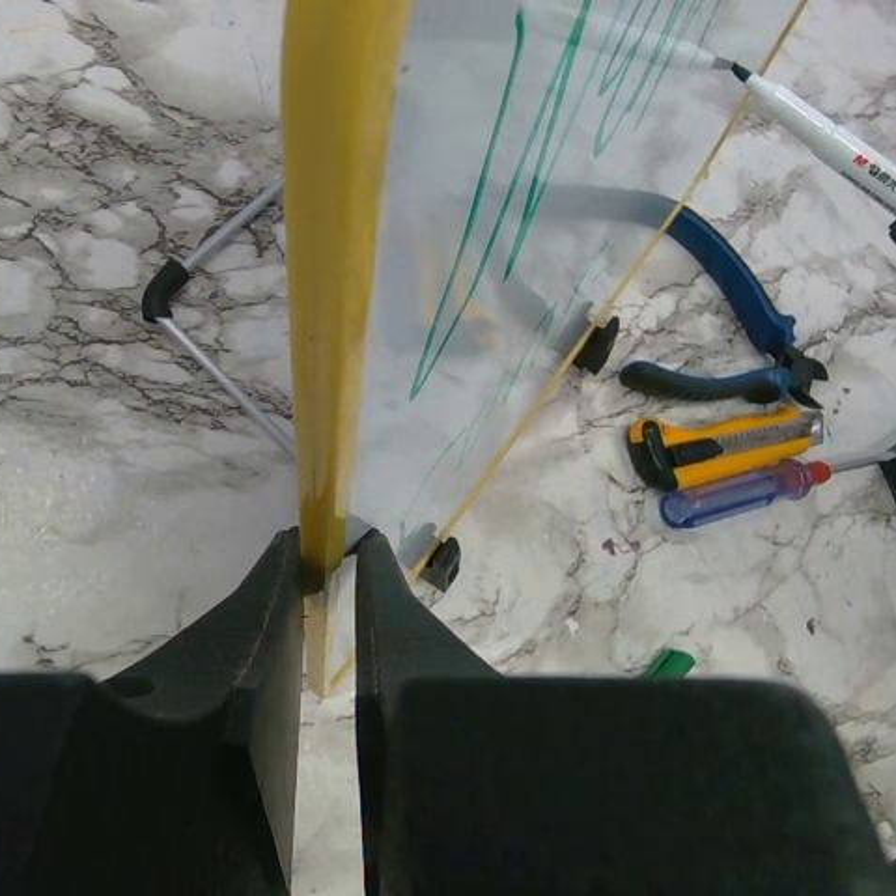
(1) How far must I translate sideways so my jaws align with the yellow utility knife?
Solution: Something like 16.2 centimeters right.
(2) How far must I translate sideways so my jaws align with the marker seen at (842, 150)?
Solution: Something like 14.7 centimeters right.
(3) If the hand keeps moving straight where it points, how far until the fingertips are level with the marker seen at (842, 150)?
Solution: 12.4 centimeters more.
